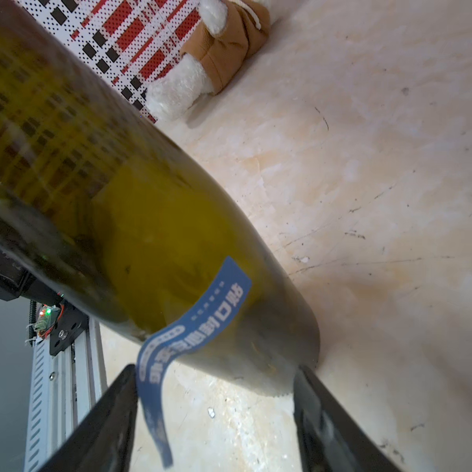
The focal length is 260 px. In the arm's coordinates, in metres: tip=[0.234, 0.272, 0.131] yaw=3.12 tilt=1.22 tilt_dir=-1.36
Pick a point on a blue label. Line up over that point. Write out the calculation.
Blue label: at (209, 317)
Going straight down, the gripper lands at: (312, 422)
Offset right in the picture ≈ 0.007 m (measured in the arm's xy plane; from this camera angle, the point appears left of the landing spot)
Offset up in the picture ≈ 0.017 m
Picture right, in the arm's axes = (cos(yaw), sin(yaw)) = (cos(3.12), sin(3.12)) = (-1.000, 0.022)
Picture up, in the arm's axes = (-sin(yaw), cos(yaw)) = (-0.022, -1.000)
Move = offset right · picture right + offset up · picture up = 0.007 · (-1.000, 0.022) + 0.017 · (-0.022, -1.000) = (-0.007, -0.017) m
New position = tip + move = (0.234, 0.272) + (-0.007, -0.017) = (0.227, 0.255) m
Length of the move = √((-0.007)² + (-0.017)²) = 0.018 m
Lined up to begin with (within 0.02 m)? 0.018 < 0.02, so yes
